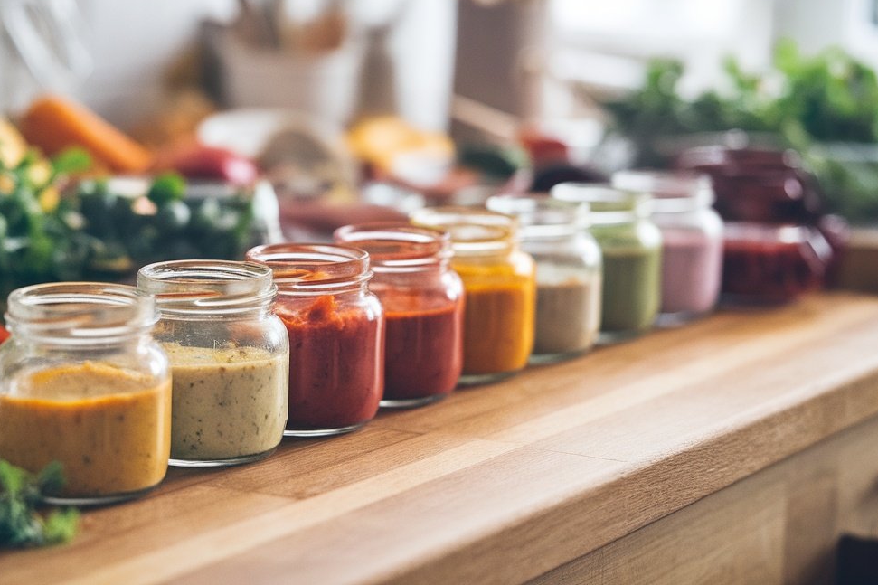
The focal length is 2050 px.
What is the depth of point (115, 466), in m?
0.85
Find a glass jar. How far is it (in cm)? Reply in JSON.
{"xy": [84, 390], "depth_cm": 84.4}
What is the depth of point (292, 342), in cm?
93.8
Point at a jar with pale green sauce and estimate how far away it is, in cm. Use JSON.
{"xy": [221, 360], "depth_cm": 89.2}
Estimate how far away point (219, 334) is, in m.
0.90
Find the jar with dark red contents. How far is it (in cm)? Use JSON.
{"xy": [328, 336], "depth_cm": 93.7}
